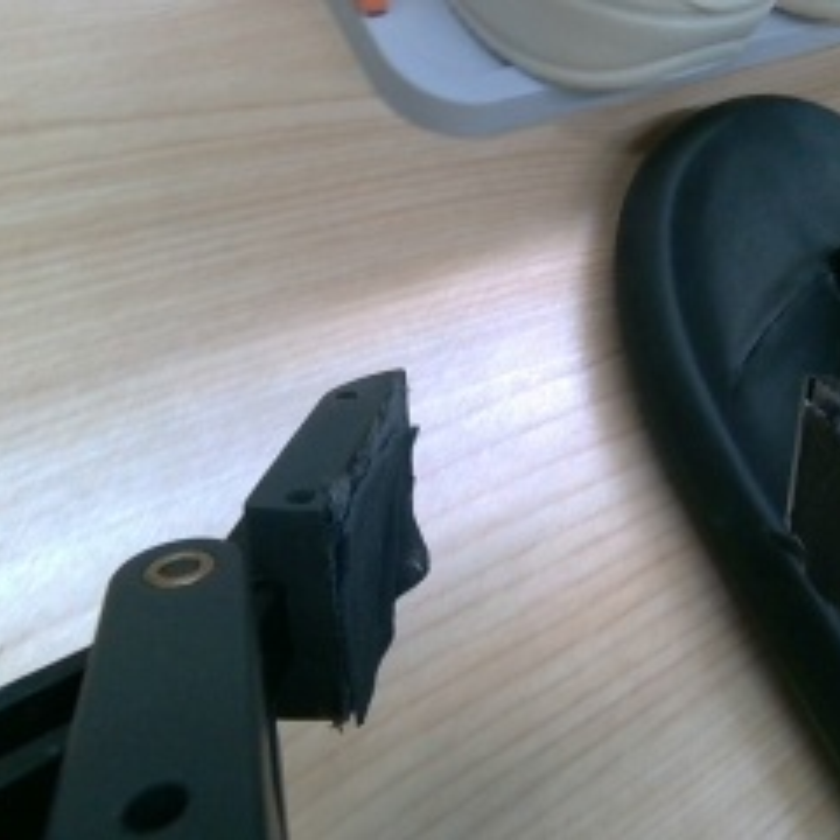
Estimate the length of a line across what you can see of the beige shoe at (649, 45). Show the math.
True span ≈ 6.5 cm
Edge pixels: (488, 45), (743, 45)
Span in pixels = 743 - 488 = 255 px
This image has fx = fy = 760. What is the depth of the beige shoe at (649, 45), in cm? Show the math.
Distance = focal length × true span / span in pixels = 760 × 6.5 / 255 = 19.4 cm
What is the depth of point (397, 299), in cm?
17.3
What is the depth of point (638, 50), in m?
0.178
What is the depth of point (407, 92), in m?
0.184
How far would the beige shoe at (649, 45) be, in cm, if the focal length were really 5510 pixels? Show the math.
Distance = focal length × true span / span in pixels = 5510 × 6.5 / 255 = 140.5 cm
